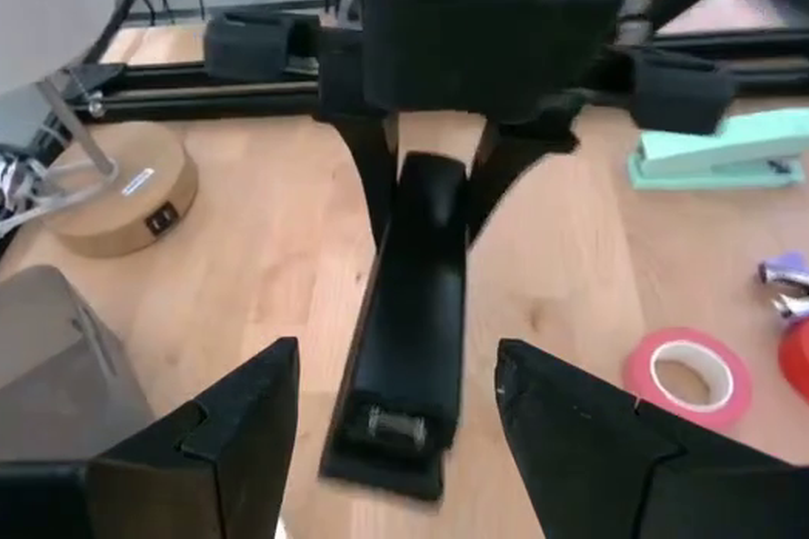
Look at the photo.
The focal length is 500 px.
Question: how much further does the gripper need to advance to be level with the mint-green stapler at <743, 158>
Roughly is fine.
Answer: About 11 inches, forward only.

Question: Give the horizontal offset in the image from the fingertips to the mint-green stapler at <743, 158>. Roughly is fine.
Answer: Probably 11 inches to the right.

